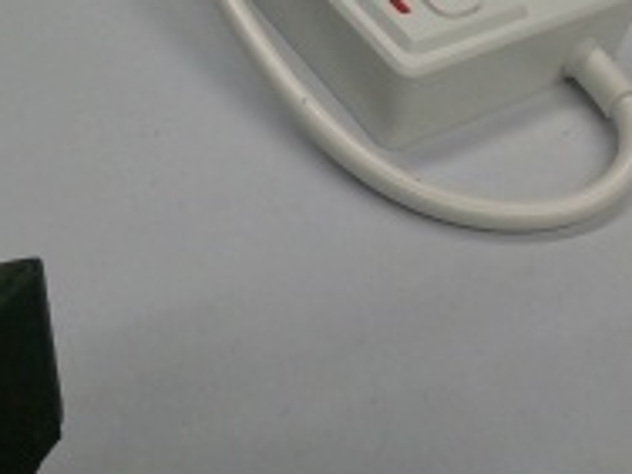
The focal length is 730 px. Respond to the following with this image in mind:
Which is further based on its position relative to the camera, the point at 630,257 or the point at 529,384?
the point at 630,257

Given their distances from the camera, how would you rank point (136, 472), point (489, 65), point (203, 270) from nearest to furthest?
point (136, 472)
point (203, 270)
point (489, 65)

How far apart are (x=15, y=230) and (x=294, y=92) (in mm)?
70

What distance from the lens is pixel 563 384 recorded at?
0.486ft

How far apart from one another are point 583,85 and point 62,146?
0.444ft

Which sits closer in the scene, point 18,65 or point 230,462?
point 230,462

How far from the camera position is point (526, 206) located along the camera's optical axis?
169mm

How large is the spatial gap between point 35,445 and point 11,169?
99mm

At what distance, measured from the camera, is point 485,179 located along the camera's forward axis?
0.593 feet

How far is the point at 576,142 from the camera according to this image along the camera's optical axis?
19.2 centimetres

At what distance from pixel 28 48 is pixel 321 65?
0.075 metres

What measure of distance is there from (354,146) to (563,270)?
56mm

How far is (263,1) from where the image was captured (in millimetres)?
207

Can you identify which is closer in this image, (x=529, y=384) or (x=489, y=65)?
(x=529, y=384)

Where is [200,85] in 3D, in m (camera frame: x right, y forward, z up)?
(-0.029, 0.190, 0.038)

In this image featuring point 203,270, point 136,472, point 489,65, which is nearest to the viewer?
point 136,472

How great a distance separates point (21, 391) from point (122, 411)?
0.056 m

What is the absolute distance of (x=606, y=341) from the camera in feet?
0.510

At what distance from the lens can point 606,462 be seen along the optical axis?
0.456ft

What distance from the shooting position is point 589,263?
168 millimetres

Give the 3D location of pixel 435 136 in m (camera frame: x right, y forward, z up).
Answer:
(0.031, 0.187, 0.026)

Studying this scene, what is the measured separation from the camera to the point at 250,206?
0.554 ft

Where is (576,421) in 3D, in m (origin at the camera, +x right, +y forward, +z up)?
(0.053, 0.144, -0.038)
